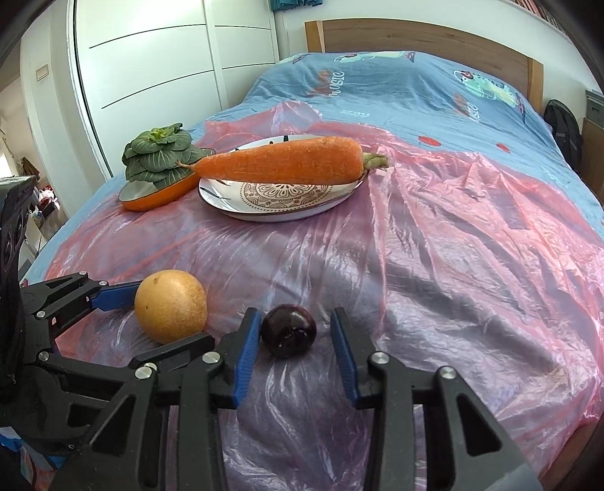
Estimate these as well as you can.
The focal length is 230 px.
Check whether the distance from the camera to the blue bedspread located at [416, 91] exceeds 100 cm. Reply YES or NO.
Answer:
NO
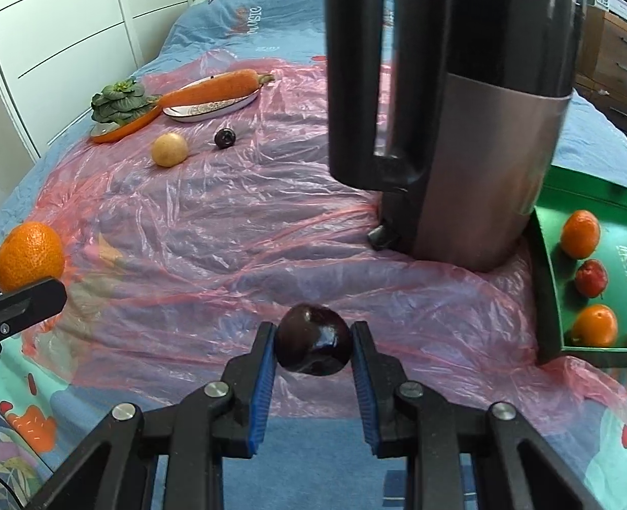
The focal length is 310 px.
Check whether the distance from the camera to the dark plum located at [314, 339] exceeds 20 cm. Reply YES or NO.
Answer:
NO
